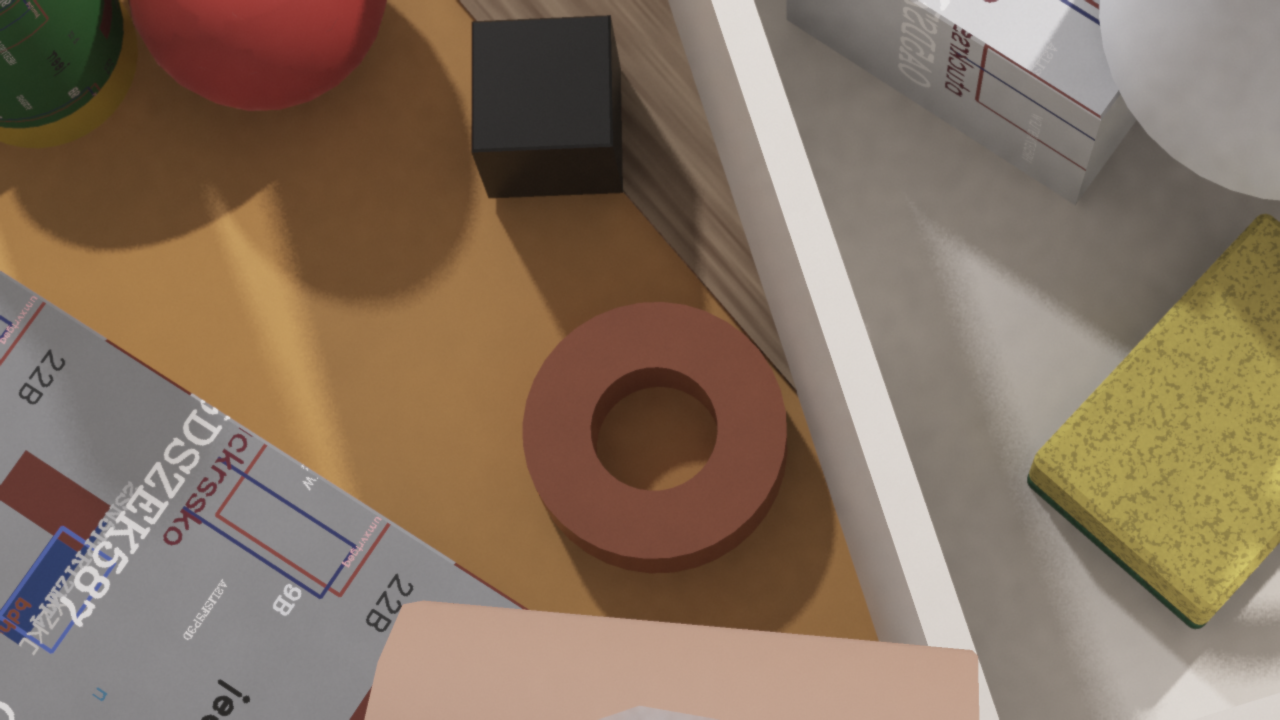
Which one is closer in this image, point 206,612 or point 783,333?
point 206,612

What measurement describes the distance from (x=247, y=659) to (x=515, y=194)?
0.498 feet

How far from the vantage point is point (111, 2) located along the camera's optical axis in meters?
0.655

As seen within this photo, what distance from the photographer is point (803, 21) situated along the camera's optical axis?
659 mm

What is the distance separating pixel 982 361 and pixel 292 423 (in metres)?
0.180

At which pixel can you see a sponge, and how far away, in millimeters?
(1185, 439), 603 millimeters

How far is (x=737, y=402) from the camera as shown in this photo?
2.040ft

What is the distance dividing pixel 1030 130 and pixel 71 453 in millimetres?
249

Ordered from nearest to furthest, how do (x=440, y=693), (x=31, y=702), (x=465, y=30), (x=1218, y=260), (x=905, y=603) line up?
(x=440, y=693) < (x=905, y=603) < (x=31, y=702) < (x=1218, y=260) < (x=465, y=30)

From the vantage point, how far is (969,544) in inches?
24.58

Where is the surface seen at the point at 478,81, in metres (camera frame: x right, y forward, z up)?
(-0.041, 0.630, 0.071)

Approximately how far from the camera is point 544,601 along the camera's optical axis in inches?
24.83

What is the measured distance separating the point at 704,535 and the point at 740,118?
111mm

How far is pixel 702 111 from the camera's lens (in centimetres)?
66.2

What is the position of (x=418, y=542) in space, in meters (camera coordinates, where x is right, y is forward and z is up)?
(-0.052, 0.577, -0.043)

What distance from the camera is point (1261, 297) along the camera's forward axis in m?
0.611

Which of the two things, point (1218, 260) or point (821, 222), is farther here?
point (1218, 260)

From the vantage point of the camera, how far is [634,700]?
392 mm
